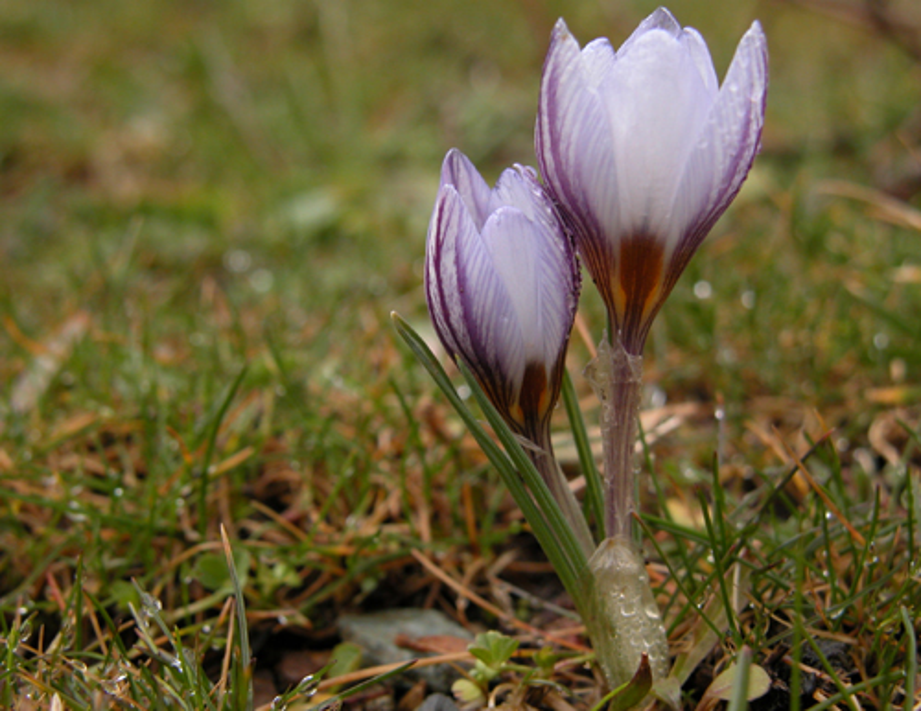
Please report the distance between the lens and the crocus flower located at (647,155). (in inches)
5.0 in, roughly.
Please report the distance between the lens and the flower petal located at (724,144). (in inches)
5.1 in, roughly.
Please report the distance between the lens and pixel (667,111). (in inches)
5.0 in, roughly.
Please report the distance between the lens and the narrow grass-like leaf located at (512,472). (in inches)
5.6 in, roughly.
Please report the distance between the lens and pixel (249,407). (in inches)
8.1 in, roughly.
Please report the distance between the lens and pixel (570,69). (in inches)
5.1 in, roughly.
